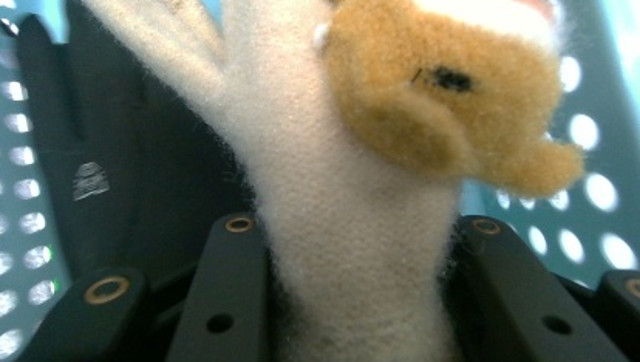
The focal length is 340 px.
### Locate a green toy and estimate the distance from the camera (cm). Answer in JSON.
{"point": null, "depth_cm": null}

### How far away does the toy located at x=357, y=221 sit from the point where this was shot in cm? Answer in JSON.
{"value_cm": 6.5}

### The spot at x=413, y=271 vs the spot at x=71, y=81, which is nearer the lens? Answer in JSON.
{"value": "spot at x=413, y=271"}

